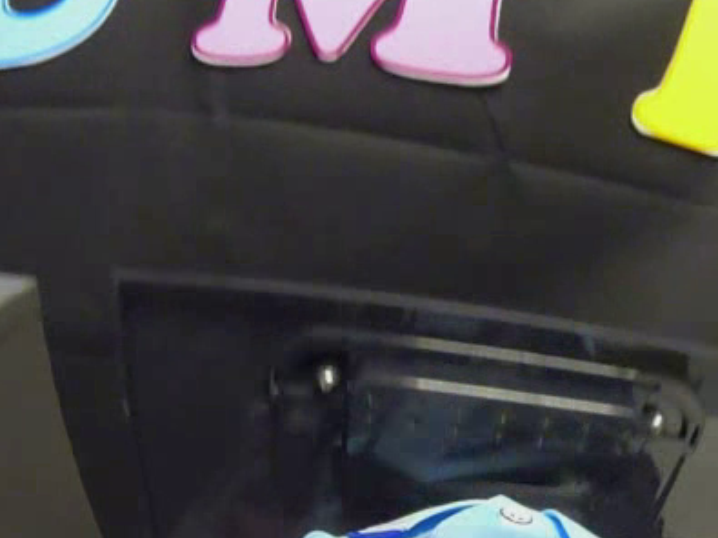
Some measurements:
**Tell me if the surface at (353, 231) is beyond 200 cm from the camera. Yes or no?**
no

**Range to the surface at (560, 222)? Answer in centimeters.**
66.3 cm

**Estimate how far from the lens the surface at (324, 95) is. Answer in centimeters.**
64.2 cm

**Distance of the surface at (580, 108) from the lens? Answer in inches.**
24.3 in

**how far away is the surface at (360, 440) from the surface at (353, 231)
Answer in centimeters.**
45.0 cm

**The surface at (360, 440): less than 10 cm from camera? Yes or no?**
no

